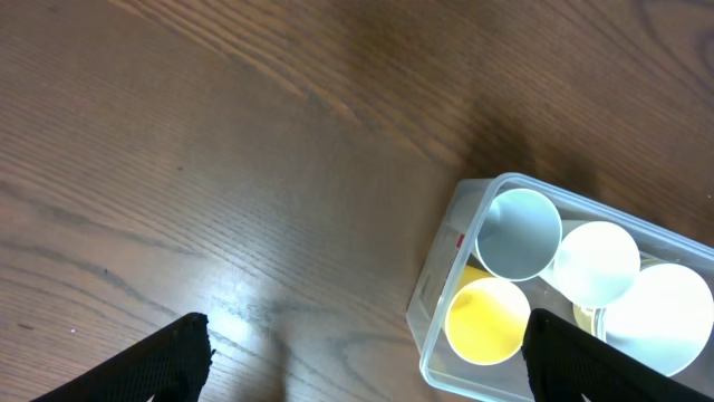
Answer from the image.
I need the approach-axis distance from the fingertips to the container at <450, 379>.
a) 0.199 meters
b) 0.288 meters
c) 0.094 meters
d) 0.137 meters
d) 0.137 meters
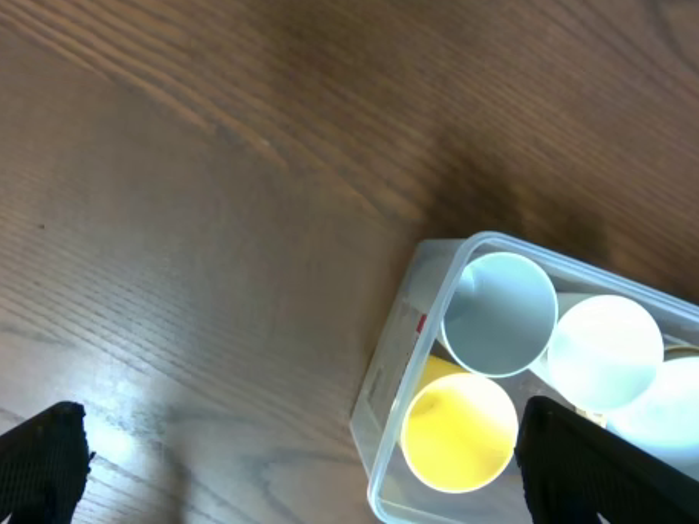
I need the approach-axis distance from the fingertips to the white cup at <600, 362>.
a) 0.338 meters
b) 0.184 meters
b) 0.184 meters
